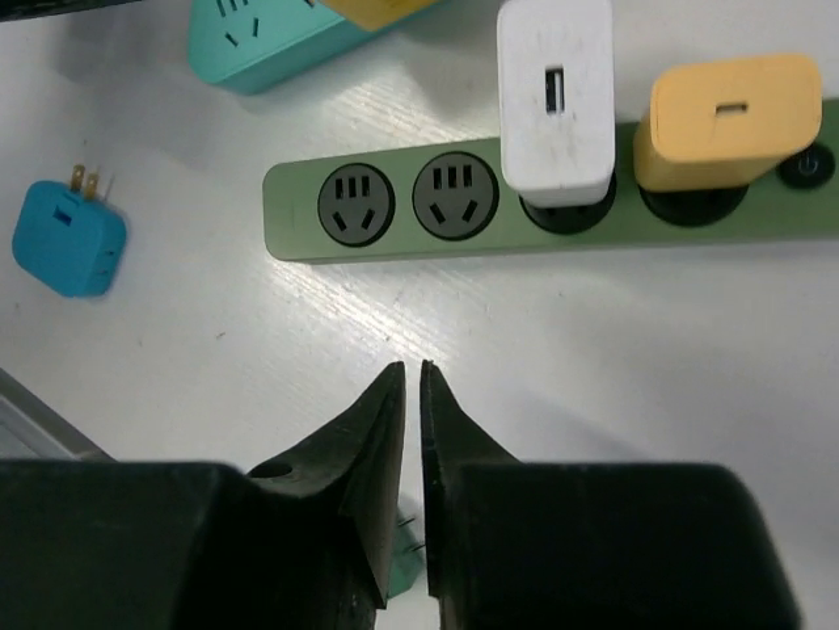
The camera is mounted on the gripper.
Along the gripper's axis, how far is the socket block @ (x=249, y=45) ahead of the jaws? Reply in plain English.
16.3 centimetres more.
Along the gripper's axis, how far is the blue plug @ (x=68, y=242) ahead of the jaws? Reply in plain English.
13.7 centimetres more.
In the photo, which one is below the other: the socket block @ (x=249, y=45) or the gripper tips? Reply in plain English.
In the photo, the gripper tips are below the socket block @ (x=249, y=45).
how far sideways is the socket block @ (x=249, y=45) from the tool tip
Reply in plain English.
About 7.9 centimetres left, I think.
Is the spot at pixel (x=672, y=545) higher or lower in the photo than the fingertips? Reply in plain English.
In the photo, the spot at pixel (x=672, y=545) appears lower than the fingertips.
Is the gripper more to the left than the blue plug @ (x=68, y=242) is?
no
